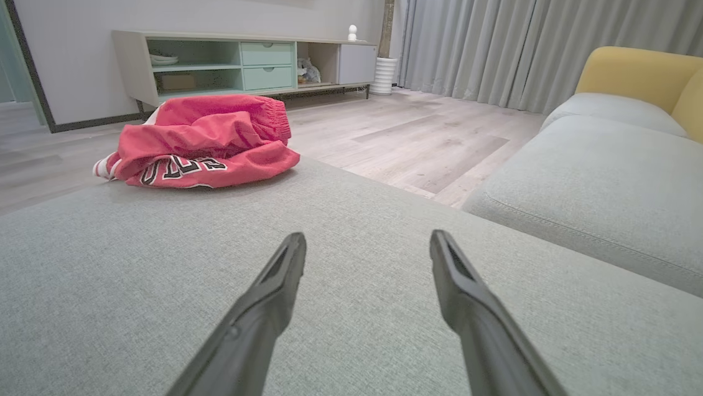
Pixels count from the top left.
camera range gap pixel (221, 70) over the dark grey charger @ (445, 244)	Dark grey charger not visible
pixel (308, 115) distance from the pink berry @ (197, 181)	Pink berry not visible
